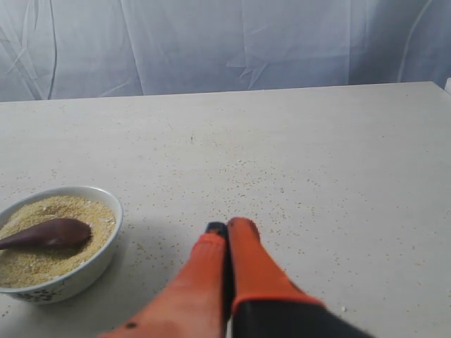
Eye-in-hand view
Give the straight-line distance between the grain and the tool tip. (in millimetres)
257 mm
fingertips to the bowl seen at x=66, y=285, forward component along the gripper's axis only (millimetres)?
124 mm
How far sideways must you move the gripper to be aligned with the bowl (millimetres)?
125 mm to the left
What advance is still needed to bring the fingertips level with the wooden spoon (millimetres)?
170 mm
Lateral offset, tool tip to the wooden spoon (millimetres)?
149 mm to the left
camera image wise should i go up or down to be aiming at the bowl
down
